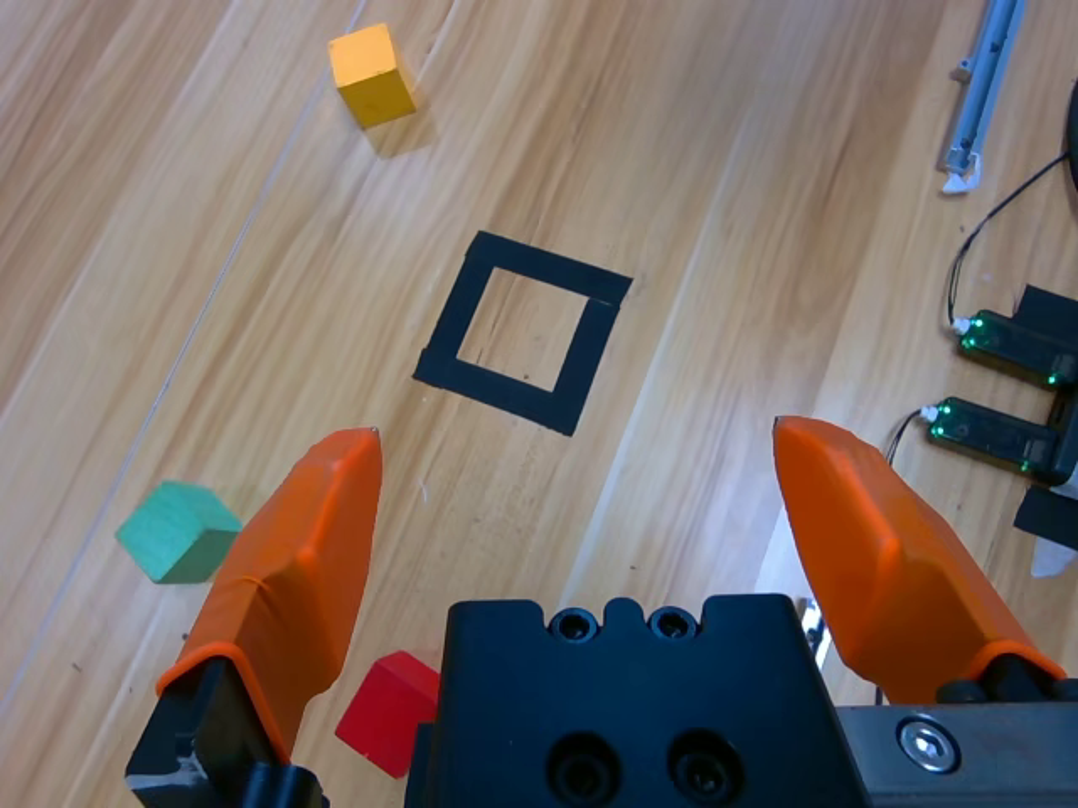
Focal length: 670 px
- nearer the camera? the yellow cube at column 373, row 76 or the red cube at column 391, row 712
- The red cube.
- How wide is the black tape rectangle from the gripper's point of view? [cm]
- 10.1cm.
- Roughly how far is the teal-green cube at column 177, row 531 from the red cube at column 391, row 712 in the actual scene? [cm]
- 15.2cm.
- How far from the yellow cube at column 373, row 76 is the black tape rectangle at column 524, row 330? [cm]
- 18.5cm.
